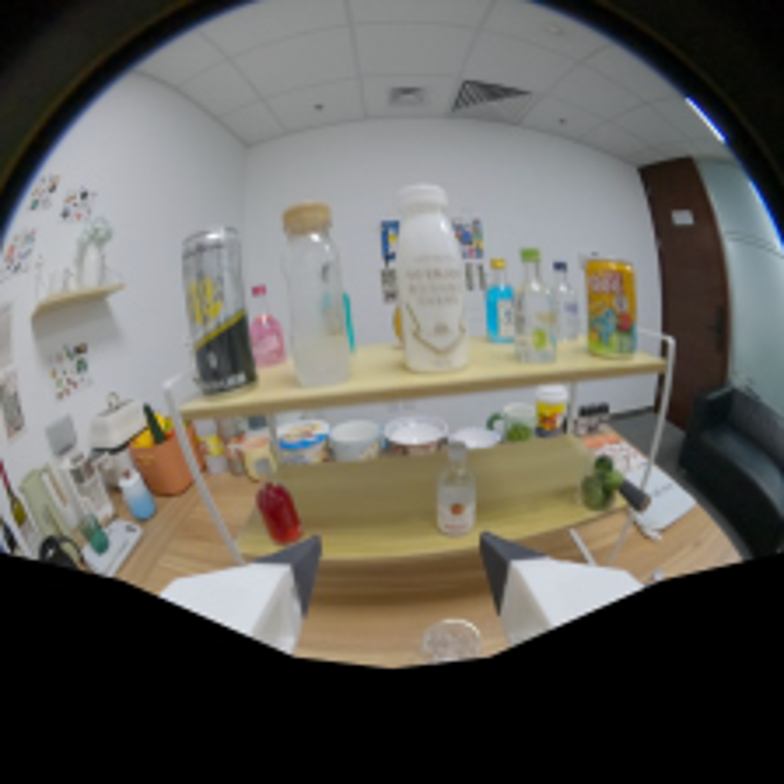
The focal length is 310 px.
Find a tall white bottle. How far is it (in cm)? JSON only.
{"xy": [428, 278], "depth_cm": 20.8}
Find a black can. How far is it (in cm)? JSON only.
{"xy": [218, 313], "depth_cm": 20.9}
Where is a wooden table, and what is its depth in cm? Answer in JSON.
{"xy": [376, 617], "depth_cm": 33.5}
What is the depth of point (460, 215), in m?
1.765
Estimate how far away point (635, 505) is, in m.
0.212
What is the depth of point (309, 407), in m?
0.218
